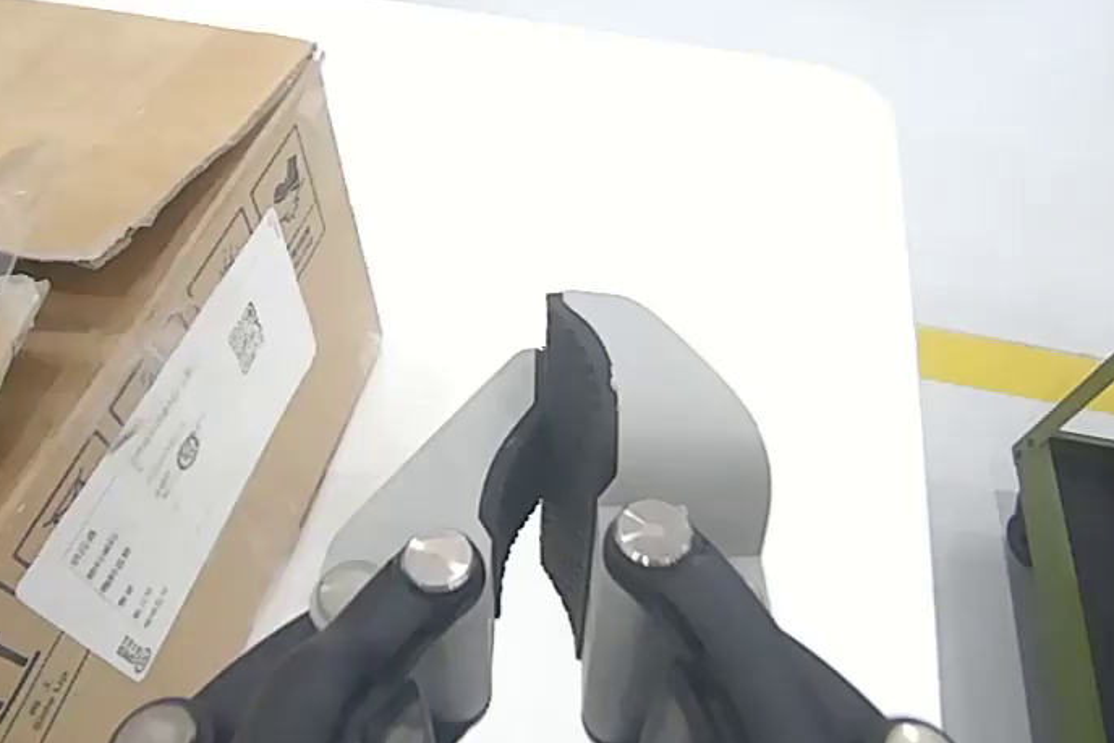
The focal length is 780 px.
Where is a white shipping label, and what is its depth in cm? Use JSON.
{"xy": [127, 547], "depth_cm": 21.7}
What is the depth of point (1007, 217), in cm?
132.5
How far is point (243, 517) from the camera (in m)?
0.28
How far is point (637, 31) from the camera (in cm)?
158.0
